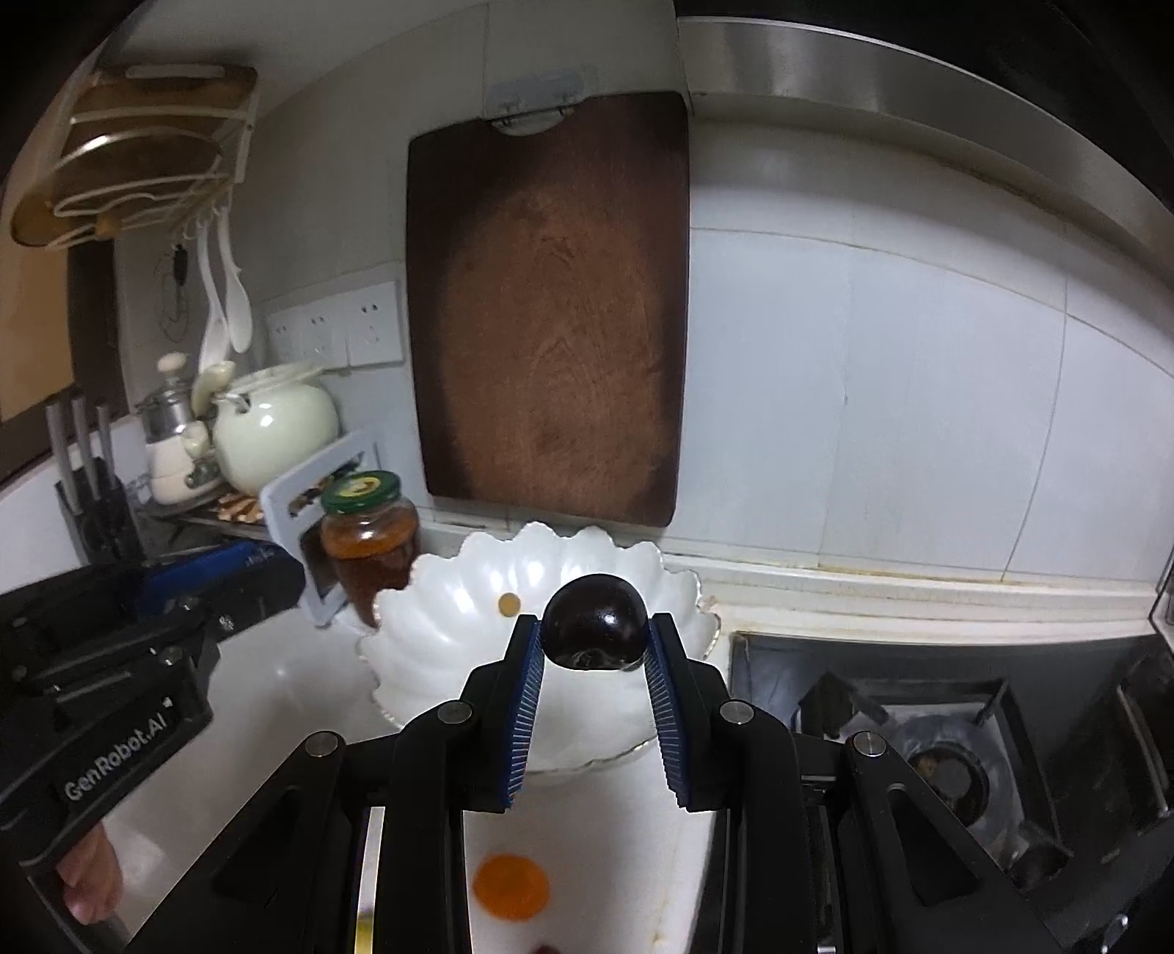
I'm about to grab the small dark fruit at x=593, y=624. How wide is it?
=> Approximately 0.027 metres
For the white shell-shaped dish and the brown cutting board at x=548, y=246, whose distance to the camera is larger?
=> The white shell-shaped dish
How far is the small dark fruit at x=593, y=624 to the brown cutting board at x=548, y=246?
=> Approximately 0.335 metres
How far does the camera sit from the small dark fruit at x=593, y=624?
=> Approximately 0.112 metres
